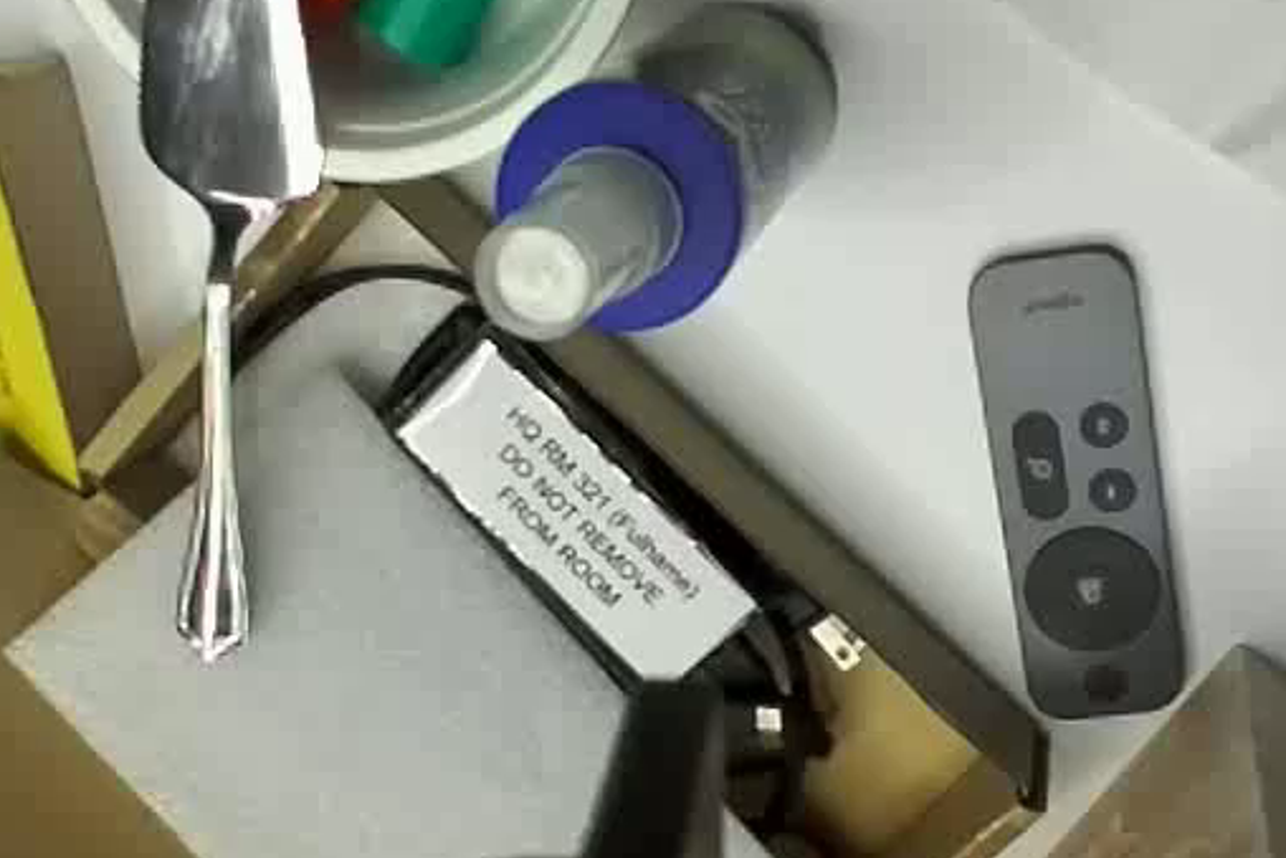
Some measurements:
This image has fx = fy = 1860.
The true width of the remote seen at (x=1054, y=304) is 4.5 cm.
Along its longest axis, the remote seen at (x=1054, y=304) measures 13.8 cm.
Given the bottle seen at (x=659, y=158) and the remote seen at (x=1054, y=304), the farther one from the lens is the remote.
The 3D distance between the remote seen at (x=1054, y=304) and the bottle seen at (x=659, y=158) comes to 16.4 cm.
